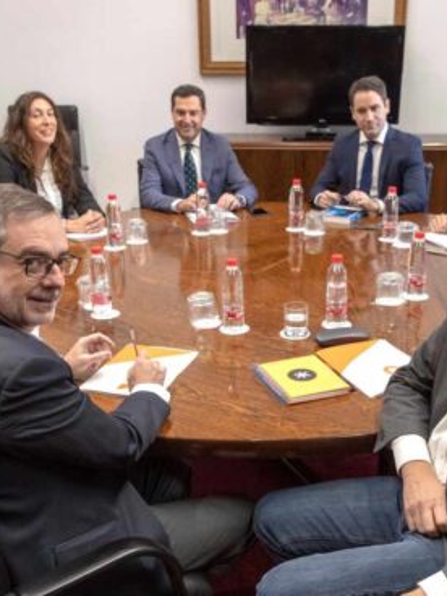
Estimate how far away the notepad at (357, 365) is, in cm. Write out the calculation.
Endpoints: (324, 348), (381, 395)
True span ≈ 18.0 cm
Apparent span = √((381 - 324)² + (395 - 348)²) = 74 px
Focal length ≈ 720 px
Depth = focal length × true span / apparent span = 720 × 18.0 / 74 = 175.1 cm
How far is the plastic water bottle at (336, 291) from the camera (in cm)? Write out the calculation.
Endpoints: (333, 253), (340, 328)
True span ≈ 20.8 cm
Apparent span = √((340 - 333)² + (328 - 253)²) = 75 px
Depth = focal length × true span / apparent span = 720 × 20.8 / 75 = 199.7 cm
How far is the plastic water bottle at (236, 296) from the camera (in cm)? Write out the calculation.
Endpoints: (234, 257), (234, 335)
True span ≈ 21.4 cm
Apparent span = 335 - 257 = 78 px
Depth = focal length × true span / apparent span = 720 × 21.4 / 78 = 197.5 cm
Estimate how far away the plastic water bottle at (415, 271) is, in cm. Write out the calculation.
Endpoints: (415, 231), (419, 302)
True span ≈ 21.9 cm
Apparent span = √((419 - 415)² + (302 - 231)²) = 71 px
Depth = focal length × true span / apparent span = 720 × 21.9 / 71 = 222.1 cm
